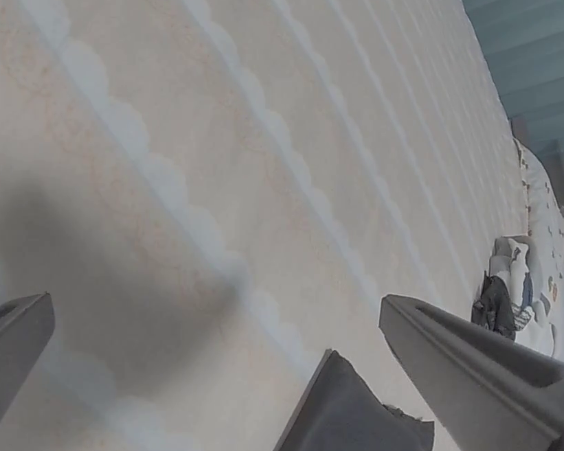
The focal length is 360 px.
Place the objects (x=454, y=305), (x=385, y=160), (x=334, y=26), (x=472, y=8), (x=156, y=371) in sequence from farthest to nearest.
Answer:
(x=472, y=8) → (x=454, y=305) → (x=385, y=160) → (x=334, y=26) → (x=156, y=371)

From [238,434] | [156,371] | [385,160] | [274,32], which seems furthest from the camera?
[385,160]

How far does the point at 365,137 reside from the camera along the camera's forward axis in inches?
11.08

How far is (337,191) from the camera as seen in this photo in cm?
24.3

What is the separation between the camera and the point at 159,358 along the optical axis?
14.0 centimetres

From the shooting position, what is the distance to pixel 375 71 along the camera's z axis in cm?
31.3

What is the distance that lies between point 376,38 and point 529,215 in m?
1.015

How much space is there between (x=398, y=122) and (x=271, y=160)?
0.657 feet

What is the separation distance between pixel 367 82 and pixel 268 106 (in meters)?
0.145

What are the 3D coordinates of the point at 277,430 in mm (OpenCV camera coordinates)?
(1, 113, 193)

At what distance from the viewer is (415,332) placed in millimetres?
87

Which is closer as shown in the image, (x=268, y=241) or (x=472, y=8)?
(x=268, y=241)

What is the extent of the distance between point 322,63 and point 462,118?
0.447 meters

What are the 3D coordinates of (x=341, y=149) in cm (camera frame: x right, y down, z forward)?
(4.3, -5.3, 25.2)

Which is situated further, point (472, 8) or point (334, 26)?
point (472, 8)

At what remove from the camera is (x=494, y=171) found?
2.492ft

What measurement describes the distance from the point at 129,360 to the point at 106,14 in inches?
5.61

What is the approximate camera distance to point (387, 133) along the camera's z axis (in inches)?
12.45

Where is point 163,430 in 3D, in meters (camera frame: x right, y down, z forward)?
(-0.045, 0.088, 0.140)

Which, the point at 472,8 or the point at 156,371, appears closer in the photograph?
the point at 156,371

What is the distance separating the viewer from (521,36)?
119.9 centimetres

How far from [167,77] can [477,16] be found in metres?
1.563

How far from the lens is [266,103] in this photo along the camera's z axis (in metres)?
0.194
